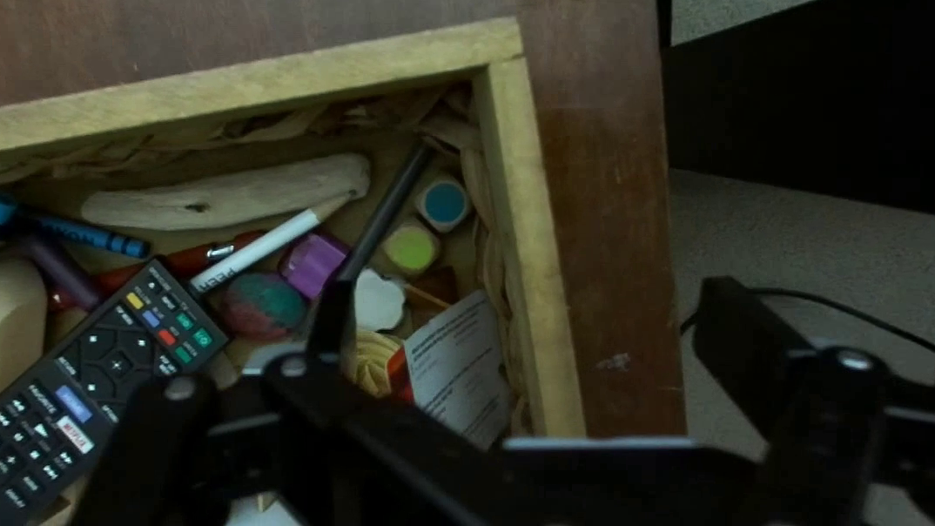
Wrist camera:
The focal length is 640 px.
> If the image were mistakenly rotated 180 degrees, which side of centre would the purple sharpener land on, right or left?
Right
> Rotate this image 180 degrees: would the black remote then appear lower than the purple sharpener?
No
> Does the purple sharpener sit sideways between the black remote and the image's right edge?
Yes
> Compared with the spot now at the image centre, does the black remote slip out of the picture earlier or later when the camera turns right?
Earlier
